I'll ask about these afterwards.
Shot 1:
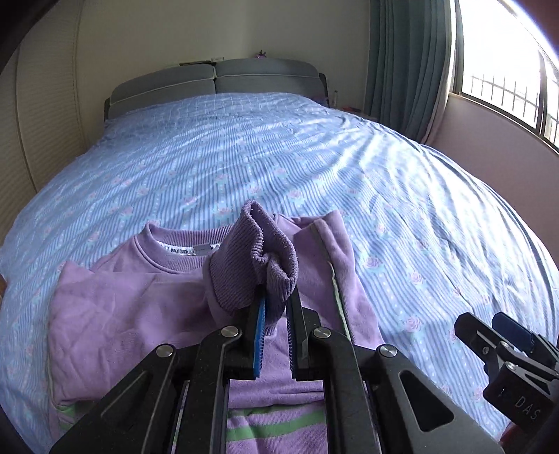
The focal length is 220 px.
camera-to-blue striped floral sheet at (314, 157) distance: 0.425 m
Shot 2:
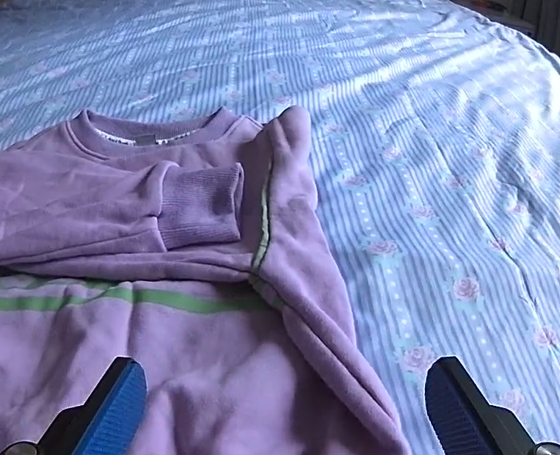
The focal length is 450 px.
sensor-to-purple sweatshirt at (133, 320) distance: 0.251 m
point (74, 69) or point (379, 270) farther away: Point (74, 69)
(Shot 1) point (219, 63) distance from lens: 1.279 m
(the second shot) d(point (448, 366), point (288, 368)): 0.144 m
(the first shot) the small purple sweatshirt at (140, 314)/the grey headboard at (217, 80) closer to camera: The small purple sweatshirt
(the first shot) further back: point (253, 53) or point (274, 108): Point (253, 53)
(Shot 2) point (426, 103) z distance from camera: 0.519 m
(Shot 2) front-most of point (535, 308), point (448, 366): Point (448, 366)
